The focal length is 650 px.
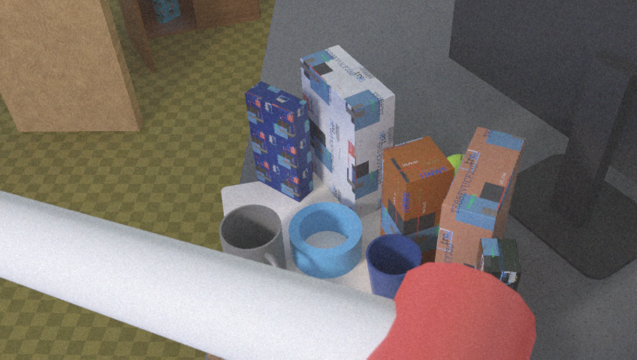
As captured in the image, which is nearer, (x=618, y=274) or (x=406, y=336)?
(x=406, y=336)

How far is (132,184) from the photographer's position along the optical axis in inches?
79.76

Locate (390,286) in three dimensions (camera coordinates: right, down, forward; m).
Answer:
(0.091, 0.135, 0.818)

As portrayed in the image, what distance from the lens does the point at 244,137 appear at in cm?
216.6

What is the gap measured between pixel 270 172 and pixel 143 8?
1.97 metres

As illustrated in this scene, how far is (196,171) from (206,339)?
1.83 meters

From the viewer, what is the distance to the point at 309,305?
0.794ft

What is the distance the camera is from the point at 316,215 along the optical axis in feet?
3.15

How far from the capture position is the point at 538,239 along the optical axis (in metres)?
0.96

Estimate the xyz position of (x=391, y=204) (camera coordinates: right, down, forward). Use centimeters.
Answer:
(9.7, 3.2, 86.1)

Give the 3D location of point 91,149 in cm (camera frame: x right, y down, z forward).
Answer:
(-75.6, -10.1, 215.7)

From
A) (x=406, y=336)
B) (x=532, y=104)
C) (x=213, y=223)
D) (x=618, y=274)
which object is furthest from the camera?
(x=213, y=223)

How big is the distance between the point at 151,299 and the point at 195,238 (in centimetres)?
161.0

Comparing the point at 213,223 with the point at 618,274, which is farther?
the point at 213,223

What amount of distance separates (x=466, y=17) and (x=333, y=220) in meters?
0.39

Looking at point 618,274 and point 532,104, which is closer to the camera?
point 618,274

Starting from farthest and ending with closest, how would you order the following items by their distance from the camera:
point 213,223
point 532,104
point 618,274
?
point 213,223 → point 532,104 → point 618,274

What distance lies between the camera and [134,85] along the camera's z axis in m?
2.41

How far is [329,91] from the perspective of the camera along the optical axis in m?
0.90

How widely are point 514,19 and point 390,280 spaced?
0.43 meters

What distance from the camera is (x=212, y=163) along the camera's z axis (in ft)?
6.82

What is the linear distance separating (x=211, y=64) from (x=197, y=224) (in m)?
0.83

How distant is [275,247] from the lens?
87.0 cm
